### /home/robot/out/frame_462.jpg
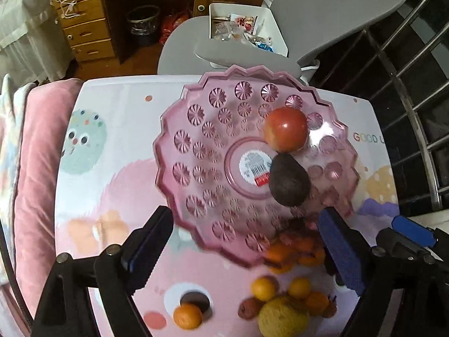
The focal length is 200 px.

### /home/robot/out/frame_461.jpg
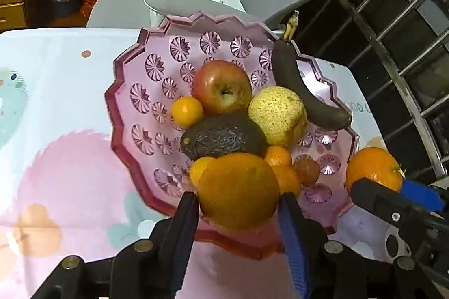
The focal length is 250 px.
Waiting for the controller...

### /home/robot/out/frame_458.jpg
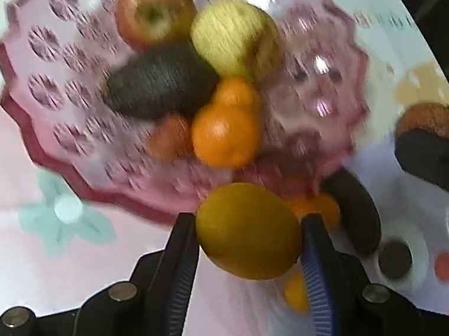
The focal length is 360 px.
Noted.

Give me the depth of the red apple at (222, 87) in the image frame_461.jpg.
The depth is 25.1 cm.

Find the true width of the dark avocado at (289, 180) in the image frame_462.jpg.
Just about 6.8 cm.

